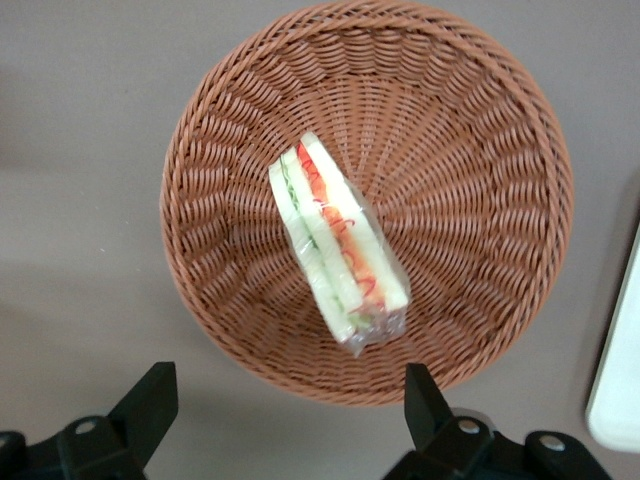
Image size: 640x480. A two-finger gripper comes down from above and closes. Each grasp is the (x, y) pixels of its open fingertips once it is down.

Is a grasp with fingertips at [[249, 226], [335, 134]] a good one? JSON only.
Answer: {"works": false, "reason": "off_balance"}

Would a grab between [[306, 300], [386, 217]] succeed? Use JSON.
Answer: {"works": true}

